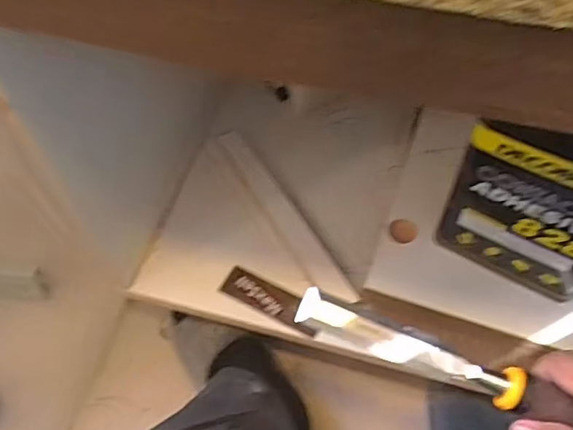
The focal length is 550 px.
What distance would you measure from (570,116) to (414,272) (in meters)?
0.377

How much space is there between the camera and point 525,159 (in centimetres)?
48.8

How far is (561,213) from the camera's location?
0.512 m

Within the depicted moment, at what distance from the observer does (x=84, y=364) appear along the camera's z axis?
0.788 metres

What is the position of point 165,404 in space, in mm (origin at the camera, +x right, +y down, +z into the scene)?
(-164, 255, 745)

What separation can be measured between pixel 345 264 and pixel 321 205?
3.57 inches

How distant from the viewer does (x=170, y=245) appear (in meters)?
0.731

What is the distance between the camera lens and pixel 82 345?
0.796m

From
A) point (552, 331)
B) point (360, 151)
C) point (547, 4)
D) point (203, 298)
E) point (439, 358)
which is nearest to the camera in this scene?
point (547, 4)

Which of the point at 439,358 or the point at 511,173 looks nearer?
the point at 439,358

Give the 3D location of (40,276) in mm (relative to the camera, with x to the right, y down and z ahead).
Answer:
(-359, 90, 805)

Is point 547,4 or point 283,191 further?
point 283,191

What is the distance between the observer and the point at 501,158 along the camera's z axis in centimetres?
50.0

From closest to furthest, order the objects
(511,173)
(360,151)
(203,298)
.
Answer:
(511,173) < (203,298) < (360,151)

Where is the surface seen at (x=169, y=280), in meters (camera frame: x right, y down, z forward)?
(-0.149, 0.083, 0.701)

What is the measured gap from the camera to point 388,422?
74.4cm

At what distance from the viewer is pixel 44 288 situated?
0.810 metres

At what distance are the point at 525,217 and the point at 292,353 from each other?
1.215 feet

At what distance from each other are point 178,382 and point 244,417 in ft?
0.600

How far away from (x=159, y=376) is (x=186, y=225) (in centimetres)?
21.8

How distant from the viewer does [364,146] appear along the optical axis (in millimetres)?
761

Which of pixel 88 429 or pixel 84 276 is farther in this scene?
pixel 84 276

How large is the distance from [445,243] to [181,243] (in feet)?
1.105
